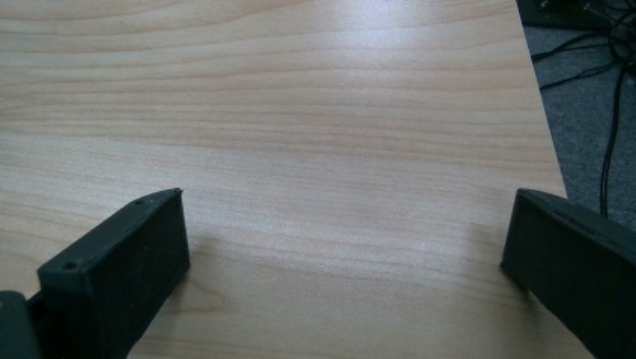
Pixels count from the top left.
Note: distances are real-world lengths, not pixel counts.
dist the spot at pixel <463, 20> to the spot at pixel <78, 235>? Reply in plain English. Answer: Just about 16.4 centimeters.
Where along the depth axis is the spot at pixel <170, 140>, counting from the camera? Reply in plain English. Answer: 11.5 centimeters from the camera.
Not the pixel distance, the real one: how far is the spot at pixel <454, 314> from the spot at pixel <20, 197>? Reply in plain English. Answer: ~13.9 centimeters
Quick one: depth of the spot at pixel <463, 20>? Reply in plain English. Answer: About 13.8 centimeters from the camera.
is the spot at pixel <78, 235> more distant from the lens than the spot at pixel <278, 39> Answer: no
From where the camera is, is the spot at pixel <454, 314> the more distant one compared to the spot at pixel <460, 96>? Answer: no
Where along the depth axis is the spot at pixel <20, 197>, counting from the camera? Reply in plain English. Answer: It's about 10.6 centimeters away.
